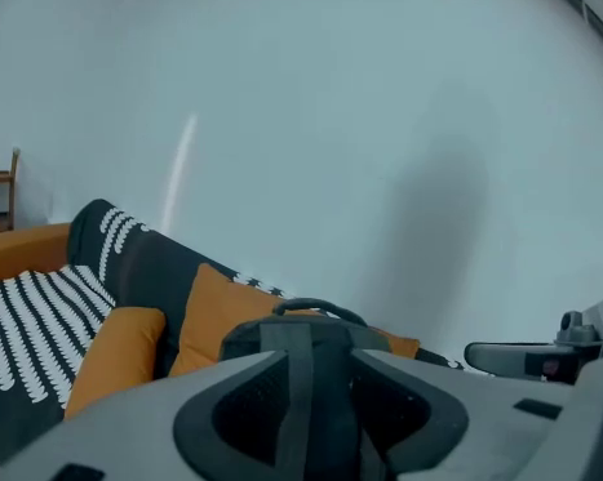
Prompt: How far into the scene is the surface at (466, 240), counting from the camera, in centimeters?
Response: 41.1

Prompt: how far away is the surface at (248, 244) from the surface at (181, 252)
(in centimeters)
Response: 22.8

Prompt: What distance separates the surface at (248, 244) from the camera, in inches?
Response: 21.0

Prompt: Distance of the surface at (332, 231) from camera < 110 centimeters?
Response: Yes.

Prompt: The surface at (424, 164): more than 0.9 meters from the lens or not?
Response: No.

